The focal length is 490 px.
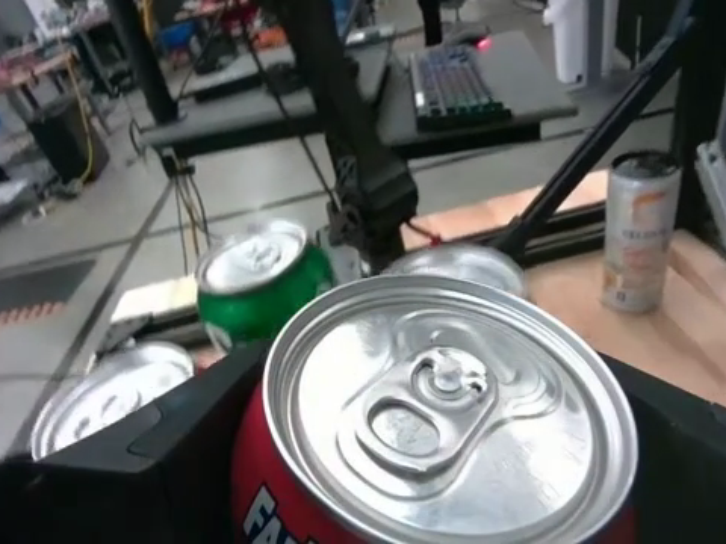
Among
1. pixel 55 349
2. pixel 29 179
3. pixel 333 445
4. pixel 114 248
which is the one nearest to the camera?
pixel 333 445

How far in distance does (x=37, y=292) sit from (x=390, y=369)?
3070 millimetres

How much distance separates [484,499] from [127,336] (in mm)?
652

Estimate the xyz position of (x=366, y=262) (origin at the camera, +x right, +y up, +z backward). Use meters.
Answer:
(0.005, 0.011, -0.565)

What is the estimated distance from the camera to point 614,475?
6.6cm

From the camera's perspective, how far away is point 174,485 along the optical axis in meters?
0.063

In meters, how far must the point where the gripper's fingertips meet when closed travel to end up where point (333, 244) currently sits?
0.487

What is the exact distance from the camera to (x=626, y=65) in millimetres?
3293

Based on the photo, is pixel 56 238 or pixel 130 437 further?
pixel 56 238

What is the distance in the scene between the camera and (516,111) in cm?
80.4

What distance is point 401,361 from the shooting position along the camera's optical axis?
82 mm

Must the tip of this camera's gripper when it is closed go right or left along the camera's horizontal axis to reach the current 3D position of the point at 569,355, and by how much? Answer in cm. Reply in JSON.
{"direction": "right", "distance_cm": 2.3}

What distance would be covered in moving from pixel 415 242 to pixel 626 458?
60.3cm

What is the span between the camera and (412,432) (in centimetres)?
7.1

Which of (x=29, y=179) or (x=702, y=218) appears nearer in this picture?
(x=702, y=218)

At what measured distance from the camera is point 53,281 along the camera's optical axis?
8.744 ft

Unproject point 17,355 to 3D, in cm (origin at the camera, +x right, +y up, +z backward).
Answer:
(-152.4, -37.1, -216.7)

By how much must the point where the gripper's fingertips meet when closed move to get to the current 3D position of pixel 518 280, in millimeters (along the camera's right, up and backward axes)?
(41, 17, -57)

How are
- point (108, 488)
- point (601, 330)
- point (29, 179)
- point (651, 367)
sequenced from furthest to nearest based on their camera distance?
point (29, 179) > point (601, 330) > point (651, 367) > point (108, 488)

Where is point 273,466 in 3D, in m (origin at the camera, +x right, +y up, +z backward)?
(-0.013, -0.027, -0.068)

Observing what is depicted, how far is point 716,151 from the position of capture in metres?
0.515

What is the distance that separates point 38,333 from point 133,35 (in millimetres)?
1933

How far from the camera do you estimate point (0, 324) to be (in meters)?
2.417

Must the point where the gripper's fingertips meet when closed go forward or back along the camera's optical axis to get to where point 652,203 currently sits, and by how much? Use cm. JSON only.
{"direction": "forward", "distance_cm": 30.8}

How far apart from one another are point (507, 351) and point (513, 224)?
0.508 m

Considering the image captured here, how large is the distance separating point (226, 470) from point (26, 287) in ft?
10.354

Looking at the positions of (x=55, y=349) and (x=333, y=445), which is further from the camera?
(x=55, y=349)
